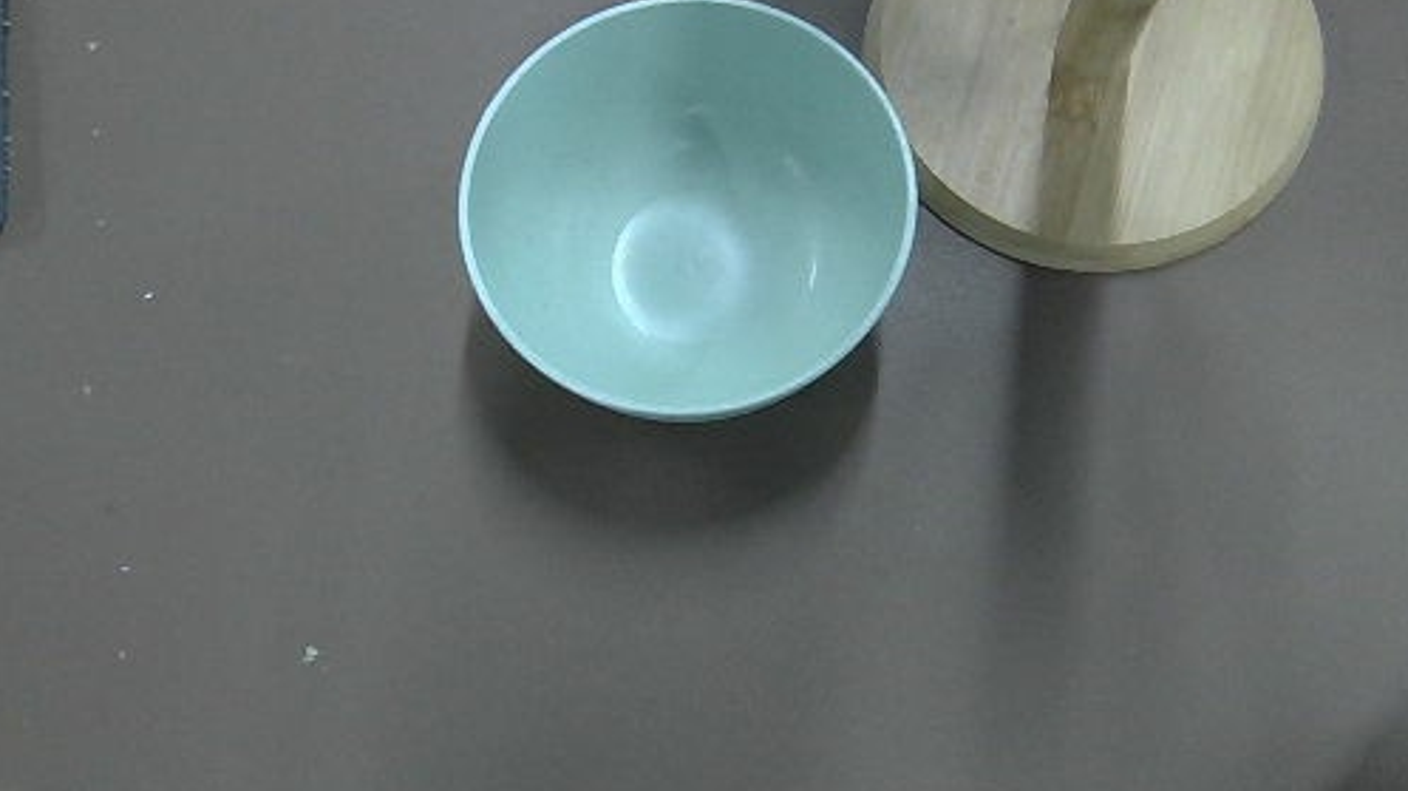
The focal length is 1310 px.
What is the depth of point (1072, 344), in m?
0.42
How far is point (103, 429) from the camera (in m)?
0.43
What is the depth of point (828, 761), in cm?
39.3
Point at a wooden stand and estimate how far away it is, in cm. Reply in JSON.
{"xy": [1094, 49], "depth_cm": 41.1}
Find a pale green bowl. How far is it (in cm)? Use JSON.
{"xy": [692, 171], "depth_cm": 42.8}
